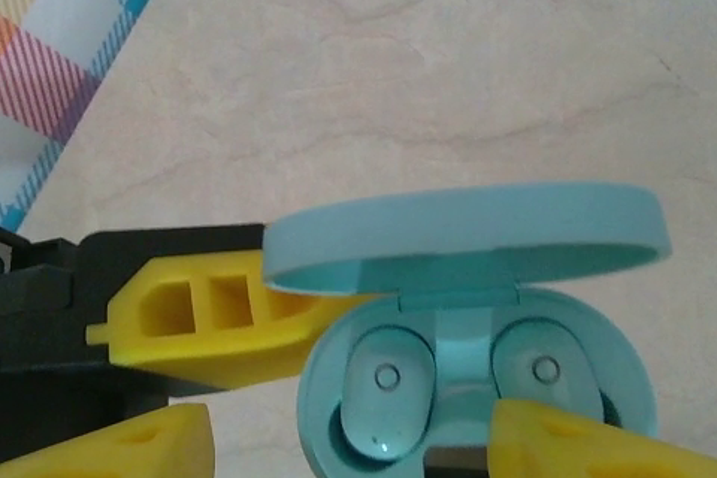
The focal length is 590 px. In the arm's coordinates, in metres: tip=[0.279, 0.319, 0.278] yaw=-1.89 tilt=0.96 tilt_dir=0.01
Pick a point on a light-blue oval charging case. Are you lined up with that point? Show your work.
Light-blue oval charging case: at (332, 447)
Where the gripper would land if it went straight down: (365, 434)
Gap right in the picture: about -0.007 m
Gap up in the picture: about -0.001 m
Picture right, in the arm's axes = (cos(yaw), sin(yaw)) = (cos(-1.89), sin(-1.89)) = (-0.314, -0.949)
Picture up, in the arm's axes = (-sin(yaw), cos(yaw)) = (0.949, -0.314)
Move = gap right * picture right + gap up * picture up = -0.007 * (-0.314, -0.949) + (-0.001) * (0.949, -0.314) = (0.001, 0.007) m
New position = tip + move = (0.279, 0.319) + (0.001, 0.007) = (0.280, 0.326) m
Distance to move = sqrt(0.001^2 + 0.007^2) = 0.007 m
Lined up (within 0.02 m)? 0.007 < 0.02, so yes
